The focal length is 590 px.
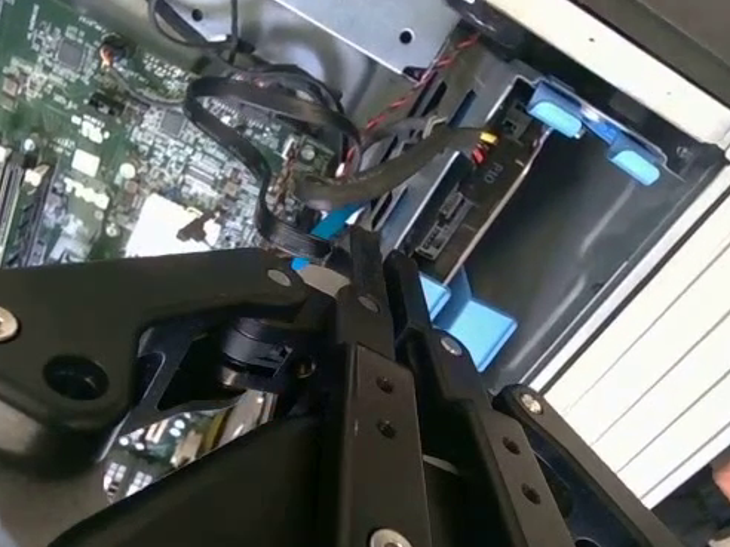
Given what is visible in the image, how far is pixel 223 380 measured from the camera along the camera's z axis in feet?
0.356

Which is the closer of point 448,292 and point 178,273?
point 178,273

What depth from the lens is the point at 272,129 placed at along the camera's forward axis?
1.058 feet

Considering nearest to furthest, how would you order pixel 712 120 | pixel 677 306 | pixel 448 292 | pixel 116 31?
pixel 712 120
pixel 448 292
pixel 116 31
pixel 677 306

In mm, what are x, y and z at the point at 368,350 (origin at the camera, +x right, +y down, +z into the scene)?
(1, 14, 103)

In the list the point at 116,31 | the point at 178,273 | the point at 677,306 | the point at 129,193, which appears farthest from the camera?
the point at 677,306

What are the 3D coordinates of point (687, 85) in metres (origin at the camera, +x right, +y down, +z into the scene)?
(0.089, -0.052, 0.164)

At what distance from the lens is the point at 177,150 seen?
32.9 centimetres

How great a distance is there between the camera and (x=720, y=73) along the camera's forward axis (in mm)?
162

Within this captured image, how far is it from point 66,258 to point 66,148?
0.235 ft

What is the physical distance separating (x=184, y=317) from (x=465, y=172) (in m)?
0.129

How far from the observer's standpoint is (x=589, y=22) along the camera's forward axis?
157 millimetres

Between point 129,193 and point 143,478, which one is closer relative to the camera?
point 129,193

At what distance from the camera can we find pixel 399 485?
7.7 centimetres

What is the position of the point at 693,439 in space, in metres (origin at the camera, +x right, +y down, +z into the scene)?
(0.257, 0.130, 0.457)

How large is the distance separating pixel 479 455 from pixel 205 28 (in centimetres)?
28.9

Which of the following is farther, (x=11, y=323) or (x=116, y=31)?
(x=116, y=31)

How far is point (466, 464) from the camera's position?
0.094m

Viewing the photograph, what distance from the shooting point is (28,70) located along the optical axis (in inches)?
12.20

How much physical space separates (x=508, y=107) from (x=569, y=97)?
18 millimetres

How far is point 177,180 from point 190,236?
0.111ft

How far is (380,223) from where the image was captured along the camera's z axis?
0.245 meters
